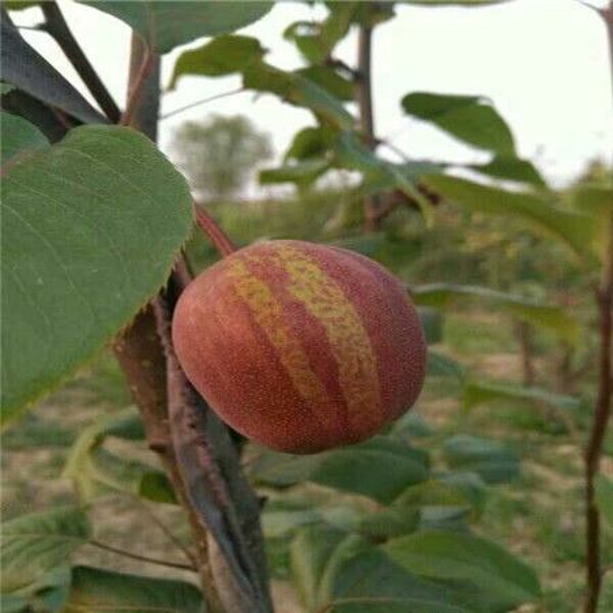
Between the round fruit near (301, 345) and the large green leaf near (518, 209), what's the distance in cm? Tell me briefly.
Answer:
roughly 20.8cm
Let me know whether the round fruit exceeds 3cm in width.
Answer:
yes
